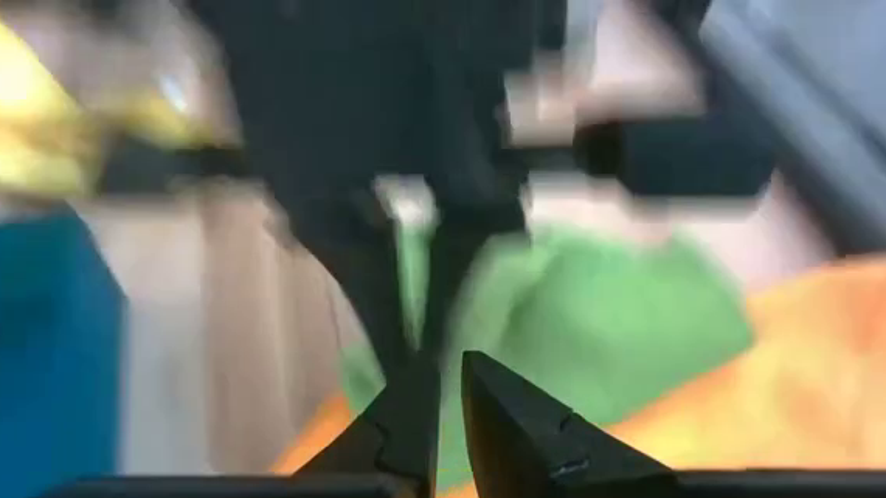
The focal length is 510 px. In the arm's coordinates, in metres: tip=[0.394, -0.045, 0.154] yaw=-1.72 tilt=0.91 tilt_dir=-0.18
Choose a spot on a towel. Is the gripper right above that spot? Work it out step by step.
Towel: at (585, 328)
Spot straight below the gripper: (412, 492)
Error right in the image ≈ 0.092 m
Error up in the image ≈ 0.077 m
Image right, in the arm's axes = (cos(yaw), sin(yaw)) = (cos(-1.72), sin(-1.72)) = (-0.149, -0.989)
Image up, in the arm's axes = (-sin(yaw), cos(yaw)) = (0.989, -0.149)
Move = error right × image right + error up × image up = 0.092 × (-0.149, -0.989) + 0.077 × (0.989, -0.149) = (0.062, -0.102) m
Target = tip + move = (0.394, -0.045) + (0.062, -0.102) = (0.456, -0.147) m
Distance to move = √(0.062² + (-0.102)²) = 0.119 m
Lined up (within 0.02 m)? 0.119 ≥ 0.02, so no
